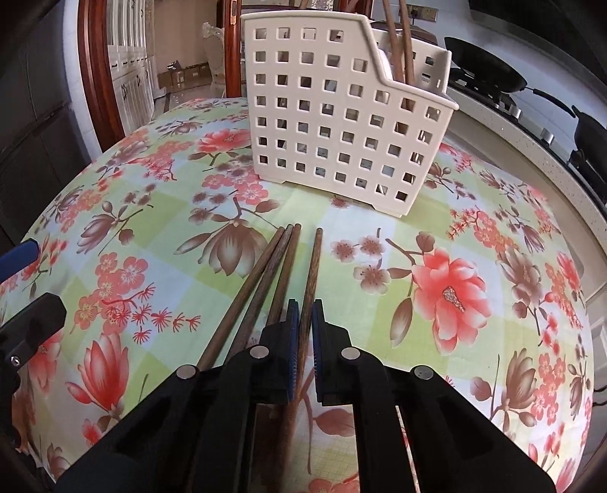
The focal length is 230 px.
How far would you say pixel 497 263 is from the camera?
0.168m

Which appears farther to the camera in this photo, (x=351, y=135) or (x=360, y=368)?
(x=351, y=135)

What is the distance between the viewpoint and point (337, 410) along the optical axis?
9.9 centimetres

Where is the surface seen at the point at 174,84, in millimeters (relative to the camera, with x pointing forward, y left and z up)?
(3508, 2834, 3600)

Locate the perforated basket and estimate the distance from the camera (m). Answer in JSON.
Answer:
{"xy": [341, 125], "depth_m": 0.144}

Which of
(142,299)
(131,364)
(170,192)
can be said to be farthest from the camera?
(170,192)

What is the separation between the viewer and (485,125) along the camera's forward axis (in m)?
0.333

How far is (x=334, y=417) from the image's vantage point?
9.7 centimetres

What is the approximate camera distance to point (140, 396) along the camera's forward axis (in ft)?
0.293

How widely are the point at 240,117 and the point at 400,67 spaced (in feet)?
0.861

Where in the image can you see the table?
[493,379]

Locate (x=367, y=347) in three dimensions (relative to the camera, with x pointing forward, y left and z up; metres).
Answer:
(0.122, -0.035, -0.055)

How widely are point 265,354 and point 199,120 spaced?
0.383 m

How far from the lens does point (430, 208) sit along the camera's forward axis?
0.668ft

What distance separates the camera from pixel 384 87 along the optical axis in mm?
111

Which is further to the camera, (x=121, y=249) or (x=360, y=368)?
(x=121, y=249)

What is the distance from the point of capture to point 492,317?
13.3cm

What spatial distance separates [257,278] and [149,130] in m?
0.369

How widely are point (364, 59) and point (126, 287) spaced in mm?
218
